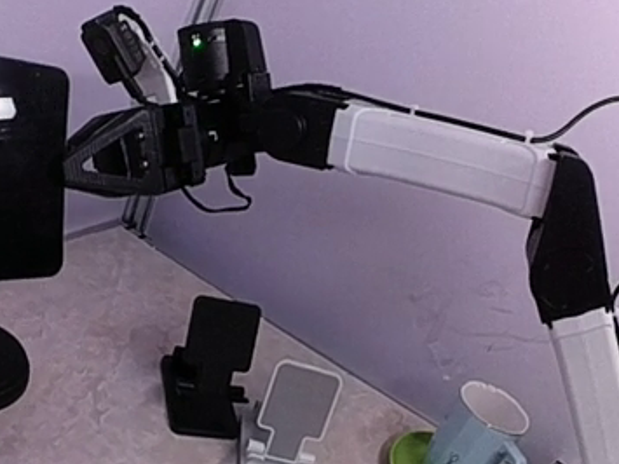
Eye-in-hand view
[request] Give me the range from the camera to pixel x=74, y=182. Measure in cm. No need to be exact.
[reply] Around 41 cm.
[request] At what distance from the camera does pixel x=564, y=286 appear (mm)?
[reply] Around 444 mm.
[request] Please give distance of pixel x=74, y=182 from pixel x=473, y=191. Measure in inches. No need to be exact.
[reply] Around 12 in.
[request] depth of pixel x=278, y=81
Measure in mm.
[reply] Around 837 mm.
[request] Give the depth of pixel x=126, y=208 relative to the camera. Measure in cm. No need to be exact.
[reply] Around 95 cm.
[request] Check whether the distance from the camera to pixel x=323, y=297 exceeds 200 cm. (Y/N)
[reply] N.
